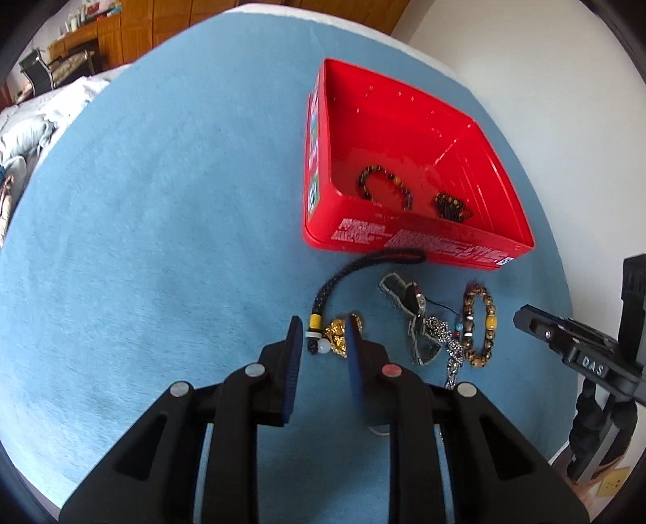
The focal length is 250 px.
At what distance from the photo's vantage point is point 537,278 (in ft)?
0.98

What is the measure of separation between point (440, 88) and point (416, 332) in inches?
27.45

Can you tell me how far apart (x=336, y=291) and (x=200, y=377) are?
0.381 ft

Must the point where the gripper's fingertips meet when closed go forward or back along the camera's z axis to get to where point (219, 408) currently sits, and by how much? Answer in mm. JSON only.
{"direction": "back", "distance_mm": 74}

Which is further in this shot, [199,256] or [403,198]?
[403,198]

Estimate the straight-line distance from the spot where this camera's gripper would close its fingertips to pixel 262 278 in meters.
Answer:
0.07

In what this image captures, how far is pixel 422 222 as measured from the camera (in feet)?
0.53

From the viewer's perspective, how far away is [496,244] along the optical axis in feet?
0.63

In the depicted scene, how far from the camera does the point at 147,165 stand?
176mm

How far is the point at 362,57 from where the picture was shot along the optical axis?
0.42 m

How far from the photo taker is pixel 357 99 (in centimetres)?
28.0

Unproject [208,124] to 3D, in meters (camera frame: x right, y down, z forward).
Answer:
(-0.124, -0.151, 0.214)

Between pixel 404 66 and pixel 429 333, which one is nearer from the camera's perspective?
pixel 429 333

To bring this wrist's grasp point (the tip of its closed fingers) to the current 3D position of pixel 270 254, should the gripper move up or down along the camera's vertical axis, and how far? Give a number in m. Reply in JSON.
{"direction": "up", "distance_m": 0.042}

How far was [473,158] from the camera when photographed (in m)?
0.30

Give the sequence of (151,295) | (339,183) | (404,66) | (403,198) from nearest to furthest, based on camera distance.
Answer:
(151,295) < (339,183) < (403,198) < (404,66)

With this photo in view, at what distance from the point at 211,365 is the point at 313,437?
0.08m

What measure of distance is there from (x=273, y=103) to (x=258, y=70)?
107 millimetres

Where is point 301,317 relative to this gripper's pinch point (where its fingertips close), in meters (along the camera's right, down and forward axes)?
(-0.015, 0.002, 0.040)

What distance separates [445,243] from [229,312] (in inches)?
6.90

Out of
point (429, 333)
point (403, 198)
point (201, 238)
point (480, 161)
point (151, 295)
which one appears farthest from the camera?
point (480, 161)

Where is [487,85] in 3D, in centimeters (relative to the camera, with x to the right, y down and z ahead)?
(66.7, -73.2, 63.7)

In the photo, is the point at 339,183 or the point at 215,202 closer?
the point at 215,202

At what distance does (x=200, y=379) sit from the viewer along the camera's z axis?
0.13 metres

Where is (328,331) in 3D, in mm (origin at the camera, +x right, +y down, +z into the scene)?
(3, 47, 170)

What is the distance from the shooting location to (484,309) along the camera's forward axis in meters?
0.23

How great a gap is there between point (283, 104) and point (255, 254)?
209 millimetres
